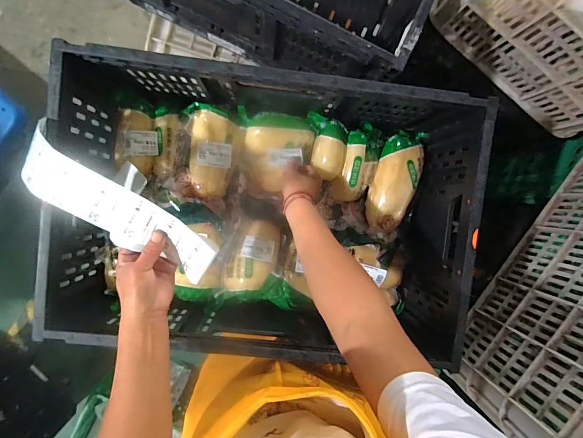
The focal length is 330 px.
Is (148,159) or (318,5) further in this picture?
(318,5)

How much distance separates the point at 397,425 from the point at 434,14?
27.65 inches

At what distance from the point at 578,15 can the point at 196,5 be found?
0.574 meters

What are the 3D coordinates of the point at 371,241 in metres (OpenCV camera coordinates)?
(0.146, 0.041, 0.613)

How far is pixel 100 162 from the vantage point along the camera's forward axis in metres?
0.542

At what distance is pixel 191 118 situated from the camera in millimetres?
567

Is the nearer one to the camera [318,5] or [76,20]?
[318,5]

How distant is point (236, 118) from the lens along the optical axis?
0.597 m

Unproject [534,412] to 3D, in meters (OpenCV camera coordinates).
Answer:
(0.355, 0.282, 0.489)

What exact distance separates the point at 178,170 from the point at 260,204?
0.505 ft

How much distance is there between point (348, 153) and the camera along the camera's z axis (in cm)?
58.6

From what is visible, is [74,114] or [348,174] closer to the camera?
[74,114]

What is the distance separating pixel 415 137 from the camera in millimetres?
634

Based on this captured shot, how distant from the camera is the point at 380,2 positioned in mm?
646

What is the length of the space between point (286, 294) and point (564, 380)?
42.9 cm

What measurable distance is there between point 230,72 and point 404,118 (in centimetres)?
29.5

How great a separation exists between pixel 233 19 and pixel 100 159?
0.320 metres

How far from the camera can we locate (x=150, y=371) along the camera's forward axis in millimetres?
372

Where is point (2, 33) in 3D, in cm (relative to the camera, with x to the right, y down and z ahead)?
(-100.5, -64.5, 116.0)

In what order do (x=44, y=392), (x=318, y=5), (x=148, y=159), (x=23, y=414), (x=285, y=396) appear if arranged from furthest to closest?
1. (x=44, y=392)
2. (x=23, y=414)
3. (x=318, y=5)
4. (x=148, y=159)
5. (x=285, y=396)

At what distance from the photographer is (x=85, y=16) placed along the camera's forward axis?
3.684 feet

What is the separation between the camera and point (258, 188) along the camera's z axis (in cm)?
61.2

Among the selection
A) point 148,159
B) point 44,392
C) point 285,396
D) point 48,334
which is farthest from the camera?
point 44,392
